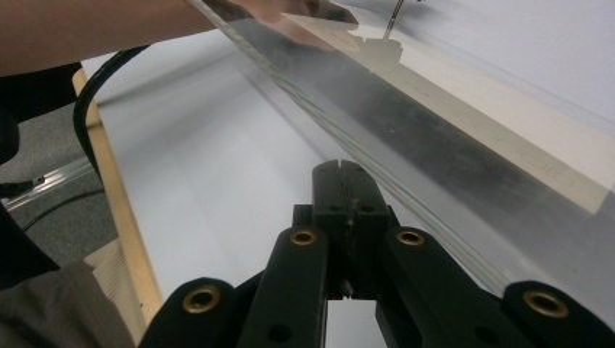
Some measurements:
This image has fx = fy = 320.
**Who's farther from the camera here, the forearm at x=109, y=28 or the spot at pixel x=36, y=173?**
the spot at pixel x=36, y=173

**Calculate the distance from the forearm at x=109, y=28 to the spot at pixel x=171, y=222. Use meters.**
0.167 m

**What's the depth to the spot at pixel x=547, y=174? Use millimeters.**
211 mm

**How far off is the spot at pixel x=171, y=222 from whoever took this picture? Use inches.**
9.0 in

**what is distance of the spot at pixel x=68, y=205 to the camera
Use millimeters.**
1037 mm

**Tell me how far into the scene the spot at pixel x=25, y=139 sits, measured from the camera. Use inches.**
49.6 in

